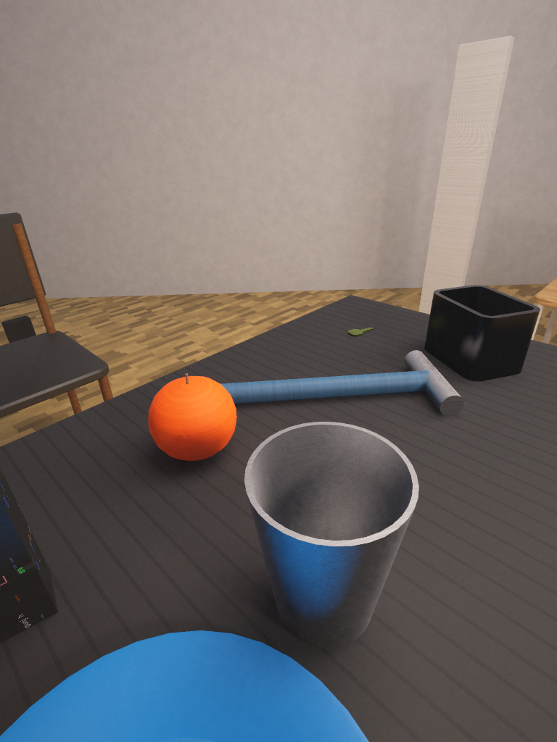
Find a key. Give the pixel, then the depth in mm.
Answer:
[358, 332], 641 mm

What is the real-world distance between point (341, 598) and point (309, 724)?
6.3 cm

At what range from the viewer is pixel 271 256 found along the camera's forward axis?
3038 mm

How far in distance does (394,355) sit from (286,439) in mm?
369

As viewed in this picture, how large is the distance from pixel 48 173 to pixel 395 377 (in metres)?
3.15

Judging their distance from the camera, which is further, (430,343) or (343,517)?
(430,343)

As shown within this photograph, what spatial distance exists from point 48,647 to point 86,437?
217mm

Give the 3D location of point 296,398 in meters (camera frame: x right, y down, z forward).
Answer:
(0.021, 0.032, 0.471)

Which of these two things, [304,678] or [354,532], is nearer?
[304,678]

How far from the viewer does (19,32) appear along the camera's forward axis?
2386 mm

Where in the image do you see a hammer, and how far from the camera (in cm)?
(356,386), 47.0 cm

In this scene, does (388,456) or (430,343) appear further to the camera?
(430,343)

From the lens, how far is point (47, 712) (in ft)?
0.68

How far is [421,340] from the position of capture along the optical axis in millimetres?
615

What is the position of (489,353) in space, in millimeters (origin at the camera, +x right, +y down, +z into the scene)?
(256, -21, 490)

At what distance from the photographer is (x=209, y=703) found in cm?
21.5

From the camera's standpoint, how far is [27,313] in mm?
2900

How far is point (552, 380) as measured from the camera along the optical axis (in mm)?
506

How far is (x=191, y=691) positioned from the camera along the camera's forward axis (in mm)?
219
